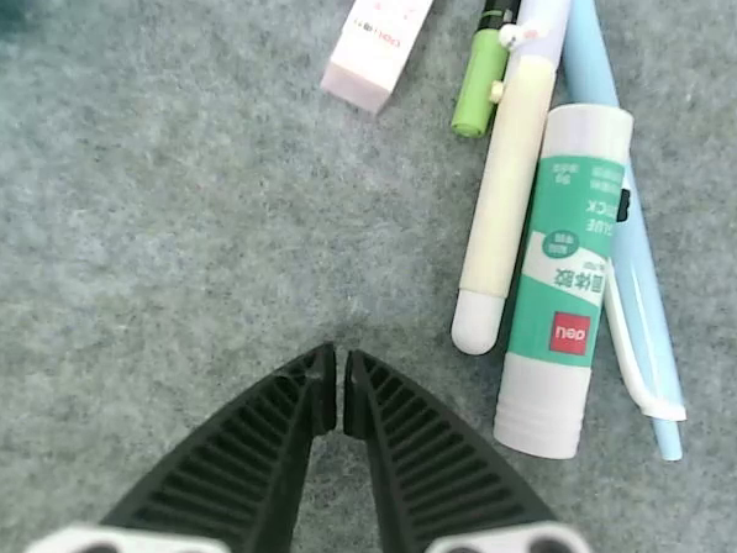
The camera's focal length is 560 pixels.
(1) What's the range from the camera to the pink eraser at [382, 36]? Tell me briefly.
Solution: The camera is 125 millimeters from the pink eraser at [382, 36].
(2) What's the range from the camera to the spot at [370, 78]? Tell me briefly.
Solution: The camera is 125 millimeters from the spot at [370, 78].
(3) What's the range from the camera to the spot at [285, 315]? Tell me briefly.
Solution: The camera is 135 millimeters from the spot at [285, 315].
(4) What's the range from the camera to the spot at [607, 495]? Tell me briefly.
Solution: The camera is 149 millimeters from the spot at [607, 495].
